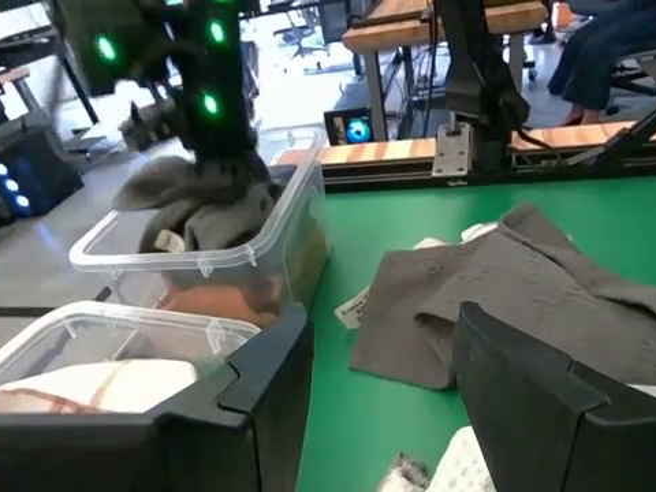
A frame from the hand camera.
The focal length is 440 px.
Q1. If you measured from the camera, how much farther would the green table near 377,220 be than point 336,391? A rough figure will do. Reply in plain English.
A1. The green table near 377,220 sits deeper in the scene than point 336,391, by 9 in.

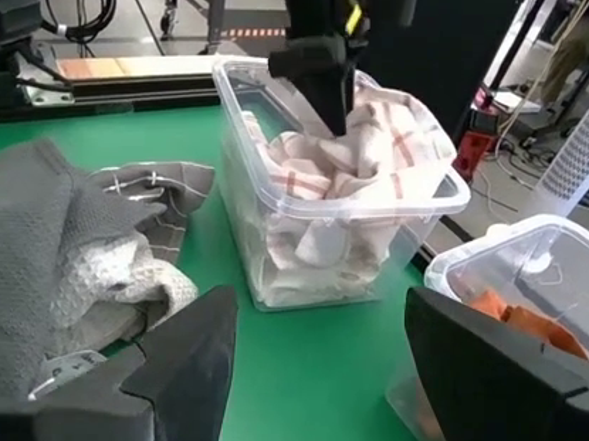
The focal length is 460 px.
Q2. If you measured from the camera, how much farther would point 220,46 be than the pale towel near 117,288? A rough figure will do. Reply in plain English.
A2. Point 220,46 sits deeper in the scene than the pale towel near 117,288, by 110 in.

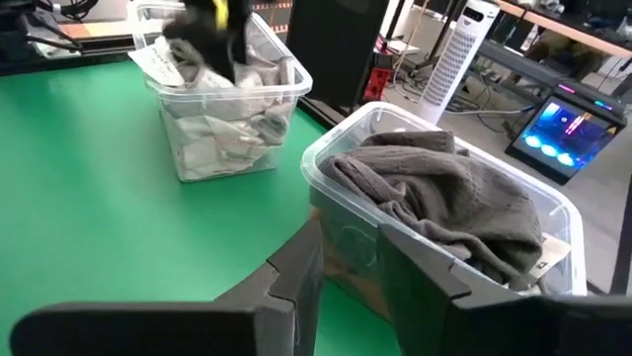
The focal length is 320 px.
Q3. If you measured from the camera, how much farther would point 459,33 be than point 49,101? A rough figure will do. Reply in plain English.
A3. Point 459,33 sits deeper in the scene than point 49,101, by 52 in.

